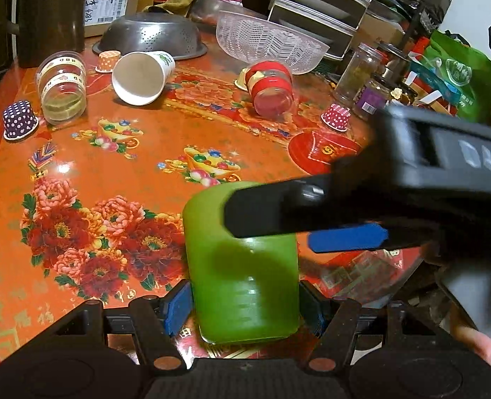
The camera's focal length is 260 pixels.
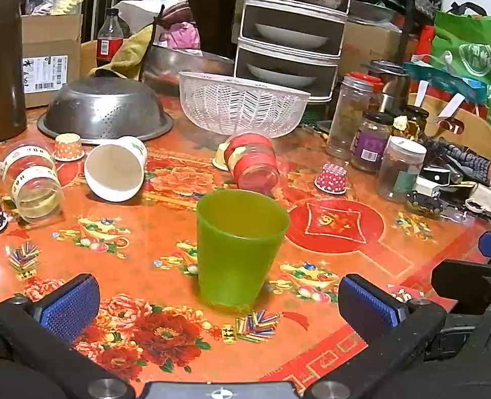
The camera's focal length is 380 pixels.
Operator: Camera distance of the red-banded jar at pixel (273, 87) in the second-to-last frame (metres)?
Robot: 0.315 metres
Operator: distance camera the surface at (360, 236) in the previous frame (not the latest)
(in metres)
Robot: 0.156 metres
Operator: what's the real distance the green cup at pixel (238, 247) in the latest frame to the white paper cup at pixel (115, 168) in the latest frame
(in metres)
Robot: 0.210 metres
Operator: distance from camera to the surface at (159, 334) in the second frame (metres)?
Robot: 0.277 metres
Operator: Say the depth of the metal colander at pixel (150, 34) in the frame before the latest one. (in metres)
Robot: 0.396 metres
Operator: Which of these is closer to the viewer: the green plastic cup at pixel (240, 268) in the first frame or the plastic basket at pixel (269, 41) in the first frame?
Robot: the green plastic cup
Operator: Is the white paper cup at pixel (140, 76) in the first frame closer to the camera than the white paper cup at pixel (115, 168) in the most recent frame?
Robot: yes
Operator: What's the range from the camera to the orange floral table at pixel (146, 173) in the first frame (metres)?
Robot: 0.230 metres
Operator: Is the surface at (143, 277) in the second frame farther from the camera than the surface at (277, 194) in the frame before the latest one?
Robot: yes
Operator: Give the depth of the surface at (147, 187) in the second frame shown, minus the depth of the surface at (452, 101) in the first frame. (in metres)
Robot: -0.214 metres
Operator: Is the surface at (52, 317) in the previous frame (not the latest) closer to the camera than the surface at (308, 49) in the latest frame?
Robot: yes
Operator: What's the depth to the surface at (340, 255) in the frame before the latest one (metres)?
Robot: 0.232 metres
